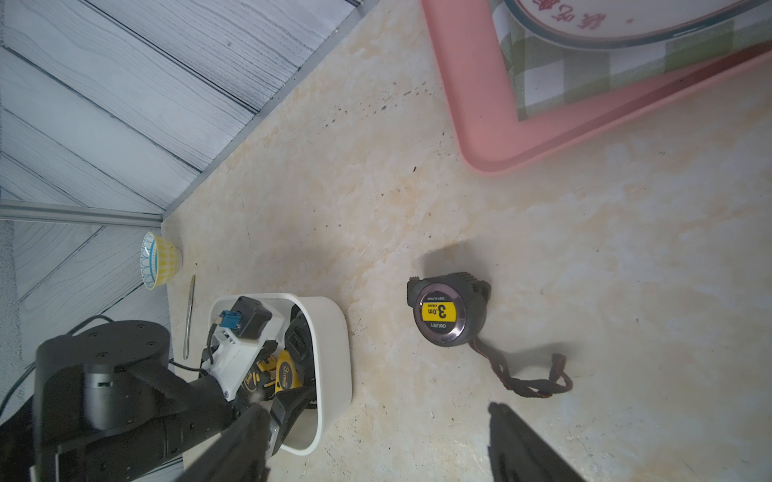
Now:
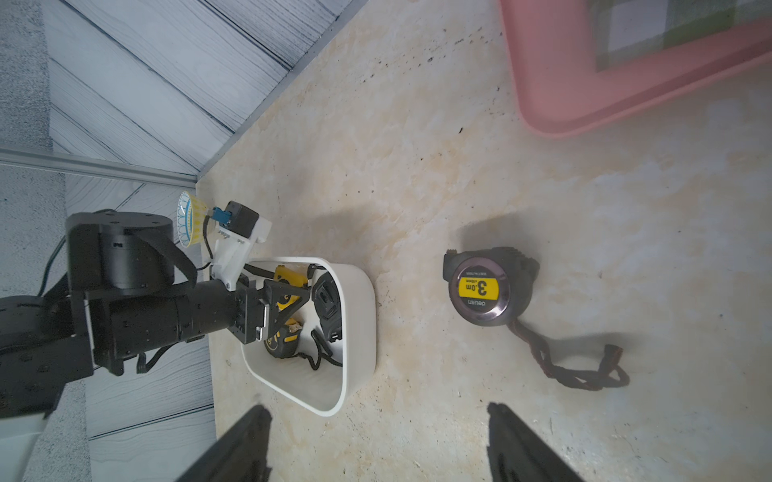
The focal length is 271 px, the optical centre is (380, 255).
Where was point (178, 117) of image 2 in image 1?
[142, 159]
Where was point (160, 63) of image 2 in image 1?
[123, 111]
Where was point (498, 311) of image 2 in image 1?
[457, 332]
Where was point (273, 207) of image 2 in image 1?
[243, 243]
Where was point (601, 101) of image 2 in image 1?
[525, 144]
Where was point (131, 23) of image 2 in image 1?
[93, 76]
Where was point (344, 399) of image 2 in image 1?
[321, 435]
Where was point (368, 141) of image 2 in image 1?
[333, 179]
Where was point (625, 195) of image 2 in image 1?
[552, 221]
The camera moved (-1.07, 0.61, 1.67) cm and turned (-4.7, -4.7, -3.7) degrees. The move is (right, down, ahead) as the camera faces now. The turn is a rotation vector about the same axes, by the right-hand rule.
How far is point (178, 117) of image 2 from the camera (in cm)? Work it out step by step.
Same point in image 1: (142, 159)
Lens distortion: small, but non-square pixels can throw off triangulation
Depth by eye ~ 53.1 cm
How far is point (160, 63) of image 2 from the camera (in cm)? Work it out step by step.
Same point in image 1: (123, 111)
Lens distortion: small, but non-square pixels can throw off triangulation
Depth by eye ~ 42.2 cm
